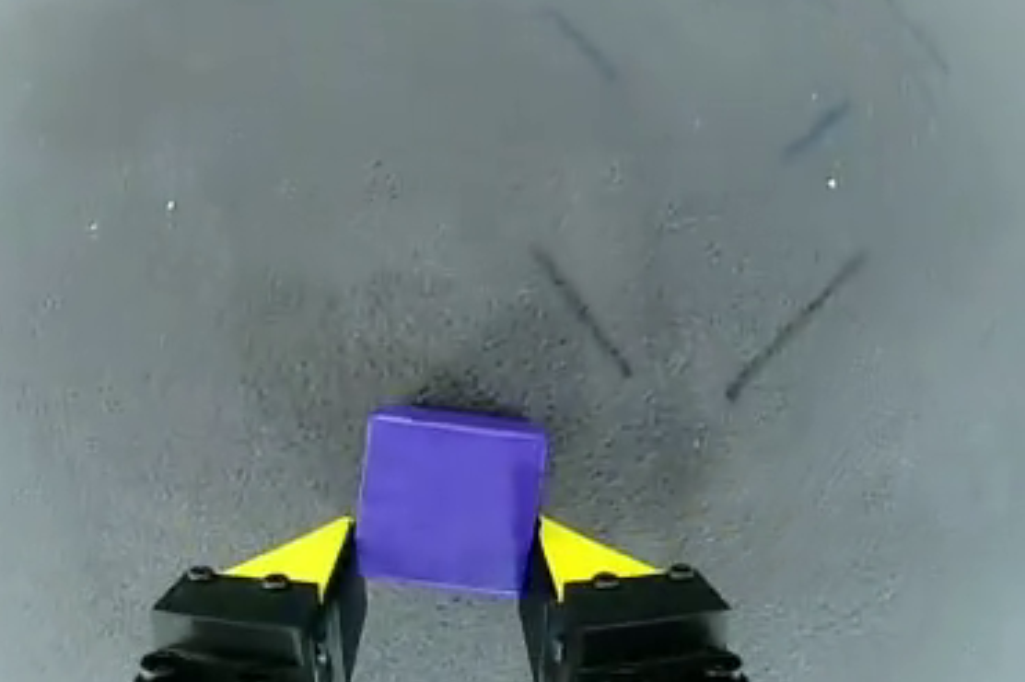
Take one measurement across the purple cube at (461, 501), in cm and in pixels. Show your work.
Real span: about 2.9 cm
Edge pixels: (362, 487), (540, 512)
Span in the image = sqrt((540 - 362)^2 + (512 - 487)^2) = 180 px
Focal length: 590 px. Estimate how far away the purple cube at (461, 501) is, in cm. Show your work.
Depth = focal length * real span / span in the image = 590 * 2.9 / 180 = 9.5 cm
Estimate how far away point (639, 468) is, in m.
0.120
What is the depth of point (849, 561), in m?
0.112
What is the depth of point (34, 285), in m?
0.135
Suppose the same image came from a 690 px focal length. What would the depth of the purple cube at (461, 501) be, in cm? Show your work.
Depth = focal length * real span / span in the image = 690 * 2.9 / 180 = 11.1 cm
